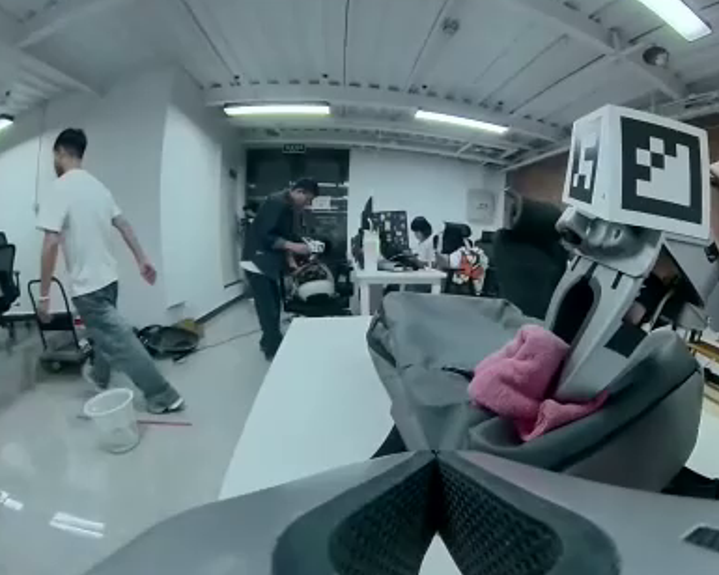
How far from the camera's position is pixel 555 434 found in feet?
0.433

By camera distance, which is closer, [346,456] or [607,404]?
[607,404]

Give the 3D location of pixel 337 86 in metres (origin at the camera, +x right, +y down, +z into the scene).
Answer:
(-0.375, -2.450, 3.204)

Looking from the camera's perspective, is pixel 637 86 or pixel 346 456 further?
pixel 637 86

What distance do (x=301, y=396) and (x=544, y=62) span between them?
3.435 m

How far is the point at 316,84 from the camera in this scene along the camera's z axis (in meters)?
3.193

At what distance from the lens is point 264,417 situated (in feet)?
1.085

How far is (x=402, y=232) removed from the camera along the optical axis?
1.852m

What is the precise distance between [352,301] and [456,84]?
9.268 feet

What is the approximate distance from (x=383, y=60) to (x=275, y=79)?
1.316 meters

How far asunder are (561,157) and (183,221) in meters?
5.128

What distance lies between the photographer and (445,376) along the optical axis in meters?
0.258

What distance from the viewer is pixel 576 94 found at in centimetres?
234.4

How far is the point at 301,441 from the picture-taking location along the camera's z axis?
287 mm

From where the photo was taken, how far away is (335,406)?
1.175ft

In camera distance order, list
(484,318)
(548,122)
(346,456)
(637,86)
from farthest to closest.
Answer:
1. (548,122)
2. (637,86)
3. (484,318)
4. (346,456)

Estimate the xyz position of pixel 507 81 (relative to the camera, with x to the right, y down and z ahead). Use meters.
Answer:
(1.505, -2.396, 2.554)

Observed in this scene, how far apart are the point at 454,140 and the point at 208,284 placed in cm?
442.9

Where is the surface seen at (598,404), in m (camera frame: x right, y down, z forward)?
(0.155, 0.077, 0.134)

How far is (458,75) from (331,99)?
59.42 inches

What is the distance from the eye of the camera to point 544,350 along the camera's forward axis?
156mm

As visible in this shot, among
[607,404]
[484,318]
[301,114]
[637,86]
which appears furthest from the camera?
[301,114]

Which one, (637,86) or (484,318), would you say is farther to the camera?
(637,86)
